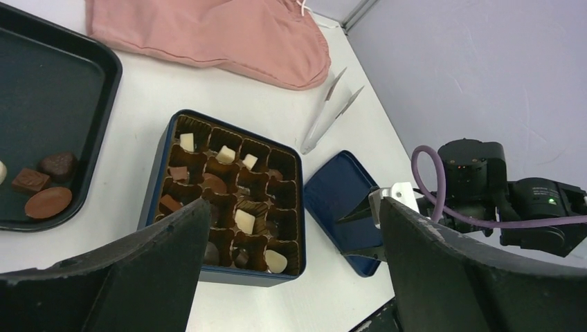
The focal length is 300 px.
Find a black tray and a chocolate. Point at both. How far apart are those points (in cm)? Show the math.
Black tray: at (59, 68), depth ≈ 34.4 cm
Chocolate: at (50, 202), depth ≈ 27.0 cm
Difference across the image ≈ 15.5 cm
Depth difference = 34.4 - 27.0 = 7.4 cm
Total distance = √(difference across the image² + depth difference²) = √(15.5² + 7.4²) = 17.2 cm
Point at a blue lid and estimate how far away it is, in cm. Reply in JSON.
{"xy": [337, 188], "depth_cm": 54.2}
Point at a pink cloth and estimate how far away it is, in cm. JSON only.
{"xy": [251, 37], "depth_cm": 55.2}
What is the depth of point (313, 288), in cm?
41.9
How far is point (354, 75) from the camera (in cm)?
78.8
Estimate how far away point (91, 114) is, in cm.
34.3
